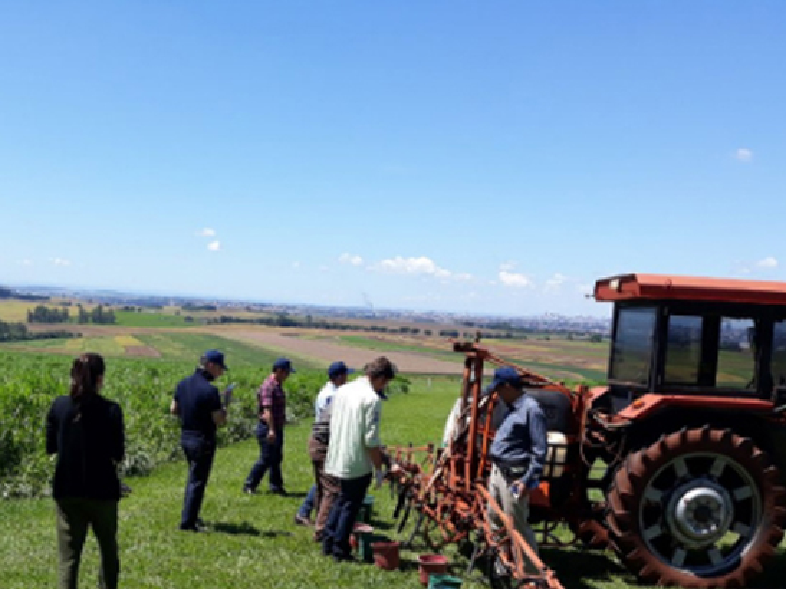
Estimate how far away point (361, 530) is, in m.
7.855
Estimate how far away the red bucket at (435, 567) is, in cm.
706.2
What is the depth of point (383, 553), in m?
7.453
